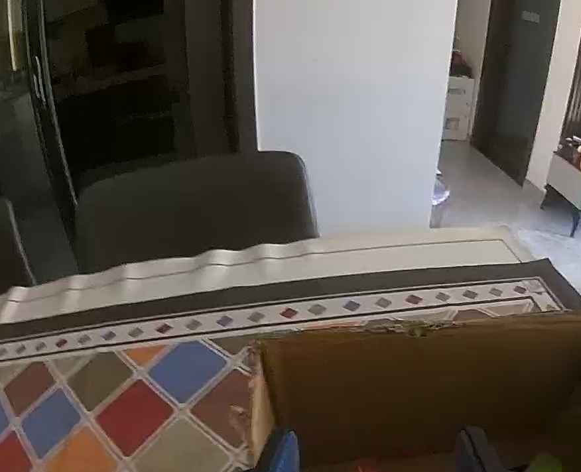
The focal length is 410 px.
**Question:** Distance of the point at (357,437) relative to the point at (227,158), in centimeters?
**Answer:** 45.3 cm

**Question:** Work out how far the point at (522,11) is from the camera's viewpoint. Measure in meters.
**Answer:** 2.455 m

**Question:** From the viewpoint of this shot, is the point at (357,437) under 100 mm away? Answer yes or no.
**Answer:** No

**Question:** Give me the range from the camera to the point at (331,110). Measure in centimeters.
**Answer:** 122.4 cm

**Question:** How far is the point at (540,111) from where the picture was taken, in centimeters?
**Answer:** 219.4 cm

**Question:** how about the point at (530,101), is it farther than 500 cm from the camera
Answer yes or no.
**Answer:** No

